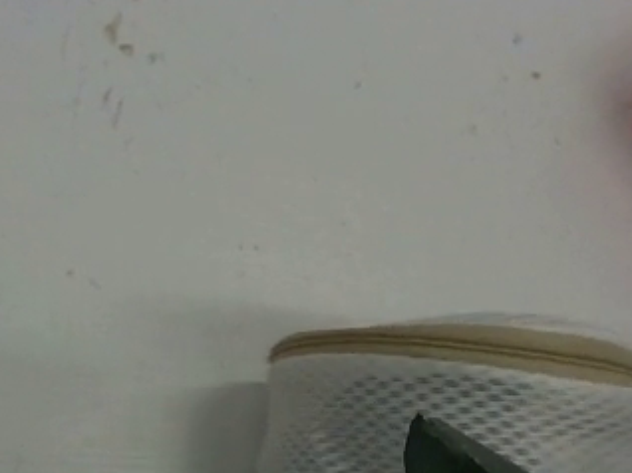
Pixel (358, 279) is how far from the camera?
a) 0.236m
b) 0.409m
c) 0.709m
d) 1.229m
b
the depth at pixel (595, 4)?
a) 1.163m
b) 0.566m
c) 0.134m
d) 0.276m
b
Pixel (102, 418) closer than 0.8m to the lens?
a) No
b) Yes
b
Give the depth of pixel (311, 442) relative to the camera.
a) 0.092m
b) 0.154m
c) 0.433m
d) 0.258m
d
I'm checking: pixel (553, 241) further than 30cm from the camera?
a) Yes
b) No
a
